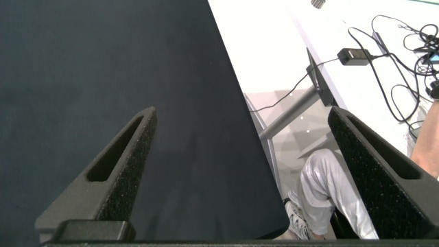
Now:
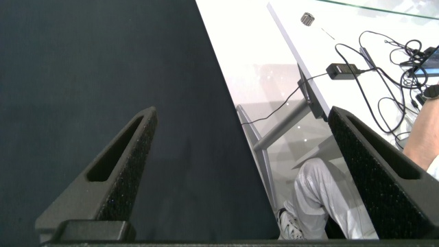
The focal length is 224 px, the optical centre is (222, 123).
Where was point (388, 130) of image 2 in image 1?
[402, 118]
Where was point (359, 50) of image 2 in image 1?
[371, 35]
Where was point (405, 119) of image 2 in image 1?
[419, 108]
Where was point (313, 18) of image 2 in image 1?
[323, 1]
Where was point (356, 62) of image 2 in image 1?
[368, 47]
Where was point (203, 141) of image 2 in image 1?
[209, 128]
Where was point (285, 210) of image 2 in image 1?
[289, 200]
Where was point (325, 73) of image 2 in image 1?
[336, 59]
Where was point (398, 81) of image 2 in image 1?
[412, 67]
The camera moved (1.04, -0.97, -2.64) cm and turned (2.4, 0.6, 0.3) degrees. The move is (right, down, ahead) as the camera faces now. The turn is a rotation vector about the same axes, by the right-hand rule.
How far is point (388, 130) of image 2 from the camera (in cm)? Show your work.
In image 1: (402, 118)
Lens distortion: small
Without the rotation = (402, 118) rotated by (-2.4, -0.6, -0.3) degrees = (398, 126)
Parallax in x = 398 - 388 = 10 px
Pixels from centre = 398 - 222 = 176 px
Depth = (focal length * move right - pixels from centre * move ahead) / parallax = (224 * 1.04 - 176 * (-2.64)) / 10 = (232.96 - (-464.64)) / 10 = 697.6 / 10 = 69.8 cm
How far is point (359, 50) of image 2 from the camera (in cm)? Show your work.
In image 1: (371, 35)
Lens distortion: small
Without the rotation = (371, 35) rotated by (-2.4, -0.6, -0.3) degrees = (365, 45)
Parallax in x = 365 - 359 = 6 px, too small to triangulate
Depth by eye ~ 89.8 cm
